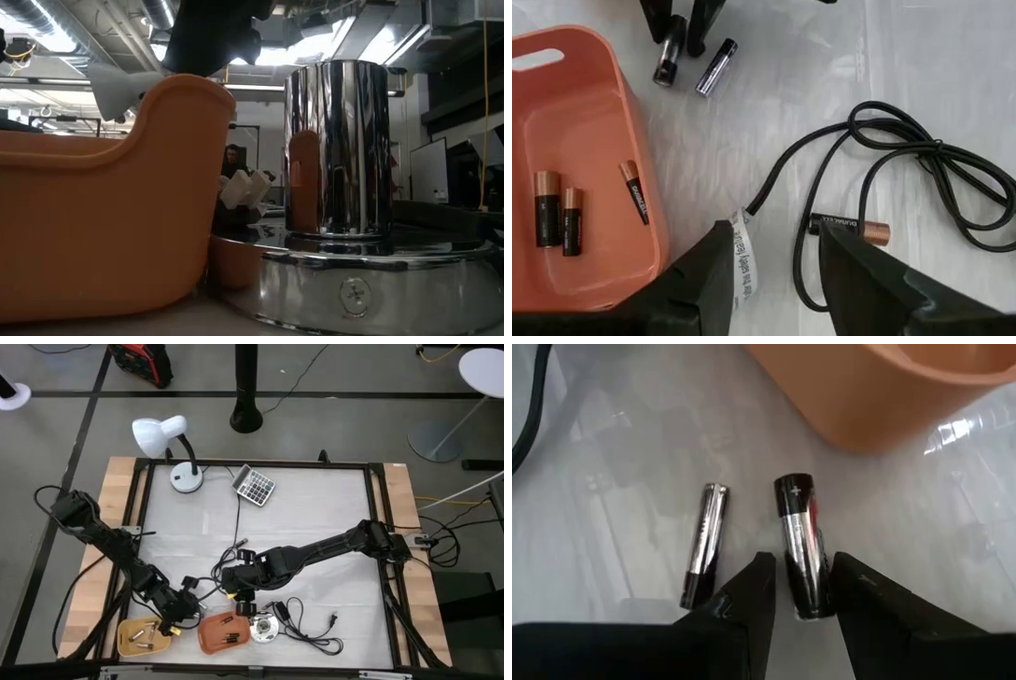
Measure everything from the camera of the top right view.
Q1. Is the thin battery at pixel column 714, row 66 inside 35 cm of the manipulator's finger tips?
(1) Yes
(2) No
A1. 1

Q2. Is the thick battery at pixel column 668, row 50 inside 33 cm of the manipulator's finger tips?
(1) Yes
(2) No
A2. 1

